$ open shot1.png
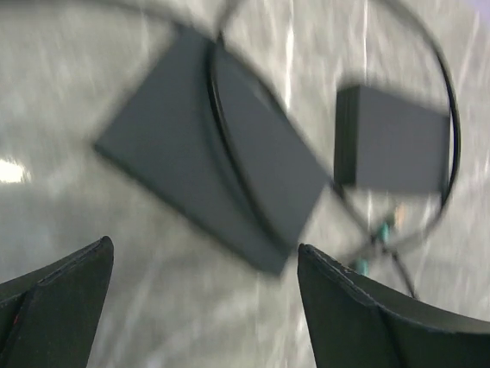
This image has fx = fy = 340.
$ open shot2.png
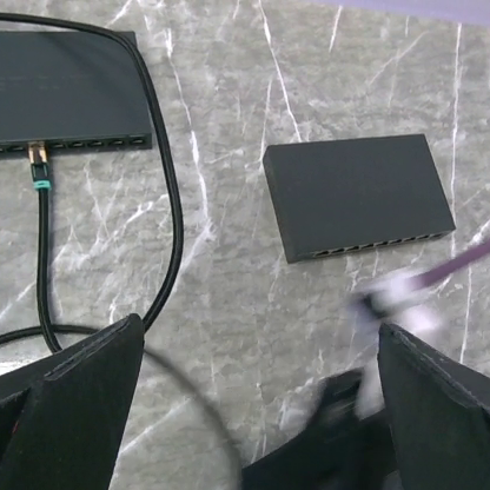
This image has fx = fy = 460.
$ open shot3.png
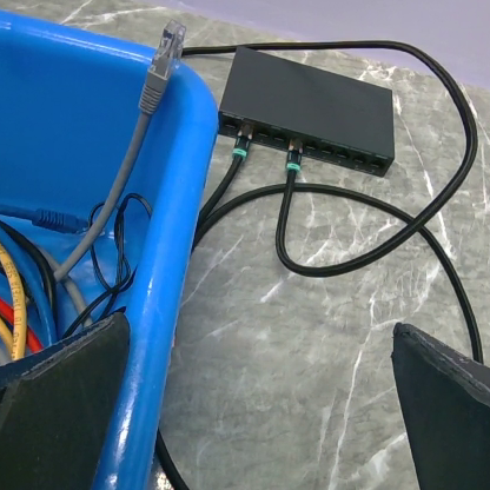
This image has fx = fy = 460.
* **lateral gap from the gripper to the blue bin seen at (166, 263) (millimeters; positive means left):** 35
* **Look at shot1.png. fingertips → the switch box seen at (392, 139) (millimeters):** 248
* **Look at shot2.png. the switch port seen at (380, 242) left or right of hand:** right
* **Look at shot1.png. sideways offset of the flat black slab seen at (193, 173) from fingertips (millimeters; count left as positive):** 10
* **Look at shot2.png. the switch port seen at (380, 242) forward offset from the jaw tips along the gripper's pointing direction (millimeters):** 194
